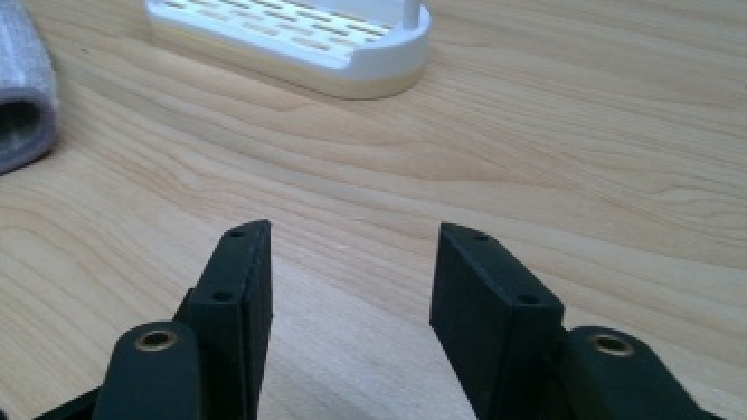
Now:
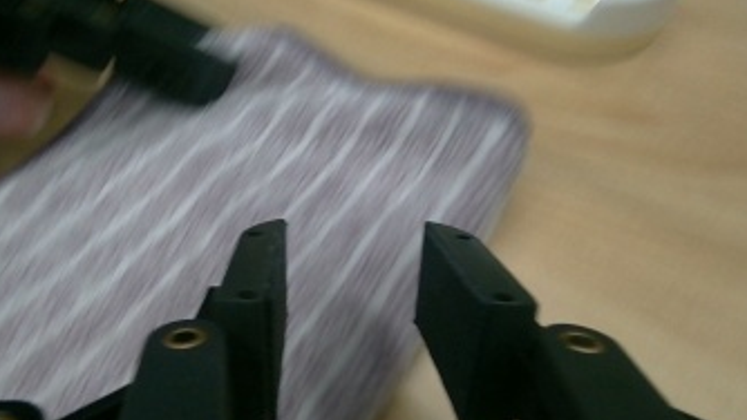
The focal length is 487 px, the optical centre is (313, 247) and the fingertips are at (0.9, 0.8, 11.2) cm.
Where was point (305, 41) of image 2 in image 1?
[130, 92]
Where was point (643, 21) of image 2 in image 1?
[396, 64]
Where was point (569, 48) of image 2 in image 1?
[342, 86]
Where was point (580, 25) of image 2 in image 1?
[345, 68]
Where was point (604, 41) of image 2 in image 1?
[368, 80]
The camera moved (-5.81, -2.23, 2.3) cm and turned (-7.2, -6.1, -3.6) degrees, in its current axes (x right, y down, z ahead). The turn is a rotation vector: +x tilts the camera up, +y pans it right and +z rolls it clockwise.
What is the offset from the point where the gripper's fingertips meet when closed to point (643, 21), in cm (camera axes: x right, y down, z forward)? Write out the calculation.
In image 1: (396, 64)
Lens distortion: small
Corrected for the turn = (396, 64) rotated by (7.2, 6.1, 3.6) degrees = (472, -8)
Disparity in x = 472 - 643 = -171 px
Pixels from centre = 472 - 313 = 159 px
Depth = (focal length · move right - pixels from centre · move ahead) / disparity = (487 · (-5.81) - 159 · 2.3) / (-171) = (-2829.47 - 365.7) / (-171) = -3195.17 / (-171) = 18.7 cm
Right of the camera ≈ 12.8 cm
Down from the camera ≈ -8.8 cm
Offset = (right, down, depth) - fingertips = (12.8, -8.8, 18.7) - (0.9, 0.8, 11.2) = (11.9, -9.6, 7.5) cm
Between the fingers? no
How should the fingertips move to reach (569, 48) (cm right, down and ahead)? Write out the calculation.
In image 1: (342, 86)
Lens distortion: small
Corrected for the turn = (342, 86) rotated by (7.2, 6.1, 3.6) degrees = (410, 16)
Disparity in x = 410 - 569 = -159 px
Pixels from centre = 410 - 313 = 97 px
Depth = (focal length · move right - pixels from centre · move ahead) / disparity = (487 · (-5.81) - 97 · 2.3) / (-159) = (-2829.47 - 223.1) / (-159) = -3052.57 / (-159) = 19.2 cm
Right of the camera = (x - centre x) · depth / focal length = (569 - 313) · 19.2 / 487 = 10.1 cm
Down from the camera = (y - centre y) · depth / focal length = (48 - 247) · 19.2 / 487 = -7.8 cm
Offset = (right, down, depth) - fingertips = (10.1, -7.8, 19.2) - (0.9, 0.8, 11.2) = (9.2, -8.6, 8.0) cm
Between the fingers? no
